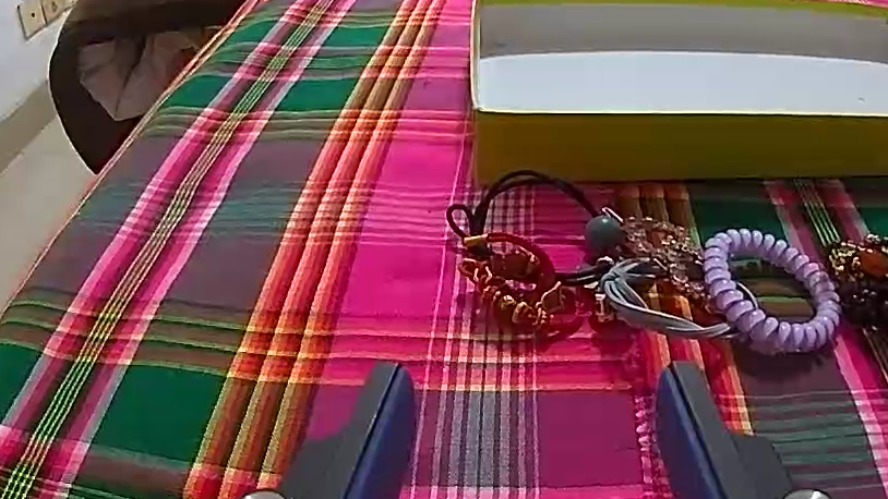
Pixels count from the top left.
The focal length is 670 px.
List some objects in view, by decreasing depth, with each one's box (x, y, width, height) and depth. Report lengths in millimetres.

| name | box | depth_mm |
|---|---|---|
| black bracelet | [446, 169, 158, 71] | 258 |
| purple coil hair tie | [703, 230, 137, 124] | 198 |

